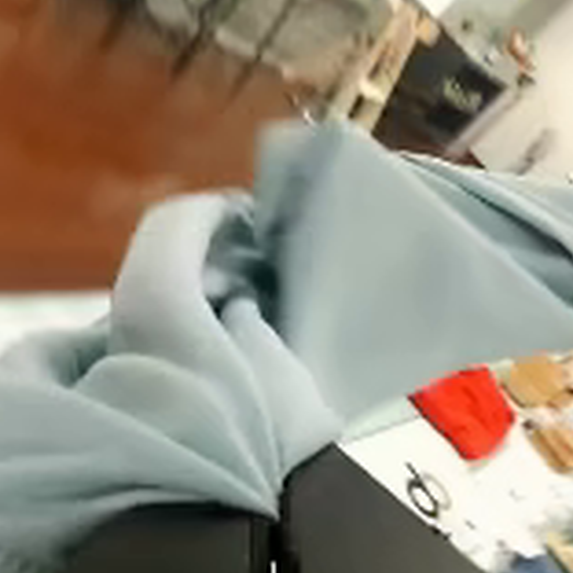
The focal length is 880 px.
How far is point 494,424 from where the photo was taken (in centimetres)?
147.2

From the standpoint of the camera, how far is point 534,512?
137.2cm

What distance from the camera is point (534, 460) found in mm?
1525

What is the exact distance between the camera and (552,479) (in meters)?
1.522

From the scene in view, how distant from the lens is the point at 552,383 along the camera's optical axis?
5.797ft

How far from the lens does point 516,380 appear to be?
66.40 inches

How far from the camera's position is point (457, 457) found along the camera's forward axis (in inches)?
52.06

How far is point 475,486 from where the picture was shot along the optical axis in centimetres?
129.5

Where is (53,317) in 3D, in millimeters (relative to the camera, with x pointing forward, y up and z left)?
(894, -32, 236)

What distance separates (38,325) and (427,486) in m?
0.592

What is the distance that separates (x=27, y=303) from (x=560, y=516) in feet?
3.164

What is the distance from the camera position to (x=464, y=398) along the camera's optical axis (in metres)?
1.453

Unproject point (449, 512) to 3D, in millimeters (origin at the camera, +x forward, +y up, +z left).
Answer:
(1184, -305, -220)

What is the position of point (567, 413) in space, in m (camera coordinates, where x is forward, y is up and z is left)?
(1.779, -0.256, -0.567)
